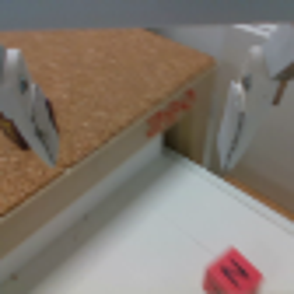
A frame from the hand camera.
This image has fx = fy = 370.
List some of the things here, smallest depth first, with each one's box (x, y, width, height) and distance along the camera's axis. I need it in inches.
1. red letter cube: [203, 248, 59, 46]; 12.3 in
2. cork-topped wooden box: [0, 28, 214, 228]; 14.6 in

